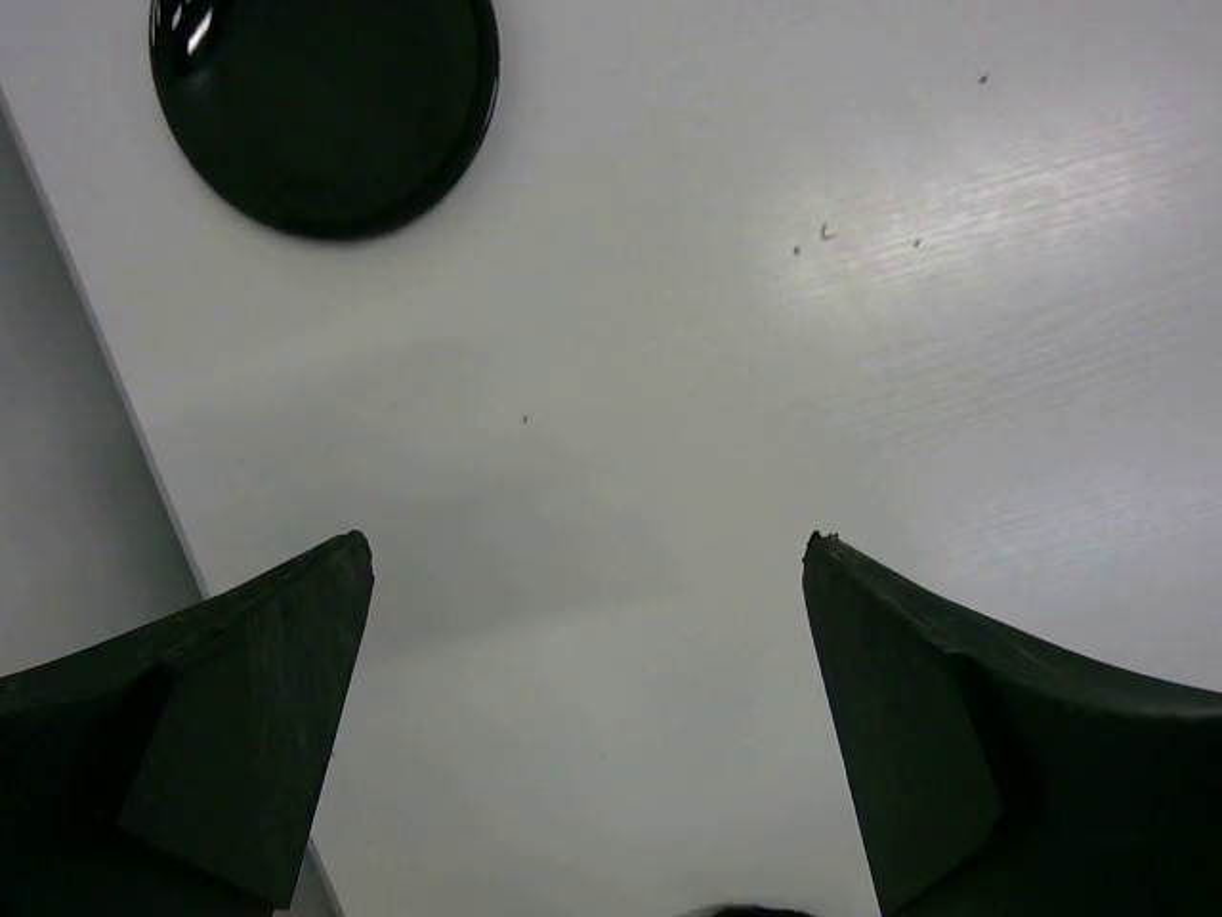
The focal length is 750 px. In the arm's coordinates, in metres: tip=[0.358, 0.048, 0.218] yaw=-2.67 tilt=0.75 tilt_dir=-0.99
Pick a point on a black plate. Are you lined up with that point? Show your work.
Black plate: at (333, 115)
Where the gripper would land, going straight down: (645, 443)
Error right in the picture ≈ -0.133 m
Error up in the picture ≈ 0.146 m
Picture right, in the arm's axes = (cos(yaw), sin(yaw)) = (cos(-2.67), sin(-2.67)) = (-0.891, -0.454)
Picture up, in the arm's axes = (-sin(yaw), cos(yaw)) = (0.454, -0.891)
Move = error right · picture right + error up · picture up = -0.133 · (-0.891, -0.454) + 0.146 · (0.454, -0.891) = (0.185, -0.070) m
New position = tip + move = (0.358, 0.048) + (0.185, -0.070) = (0.543, -0.022) m
Distance to move = √(0.185² + (-0.070)²) = 0.198 m
Lined up (within 0.02 m)? 0.198 ≥ 0.02, so no
